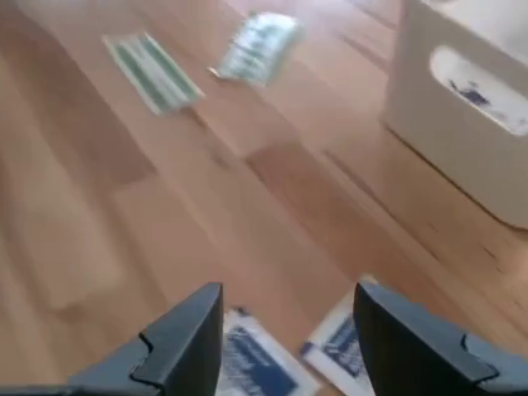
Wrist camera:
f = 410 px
[request] If the camera panned left, would the green-and-white strip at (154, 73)'s distance from the centre of the view grow?
[reply] no
[request] If this picture were rotated 90 degrees clockwise, which of the white-and-blue alcohol packet at (269, 386) or the green-and-white strip would be further left?
[reply] the white-and-blue alcohol packet
[request] Would an on-camera flash light the green-and-white strip more strongly than the white-and-blue alcohol packet at (269, 386)?
[reply] no
[request] Imagine looking back at the camera from the far side of the scene. Would the green-and-white strip be on your left or right compared to the white-and-blue alcohol packet at (269, 386)?
[reply] right
[request] If a flash went off at the camera, which object would its light reach last, the green-and-white strip or the white-and-blue alcohol packet at (269, 386)?
[reply] the green-and-white strip
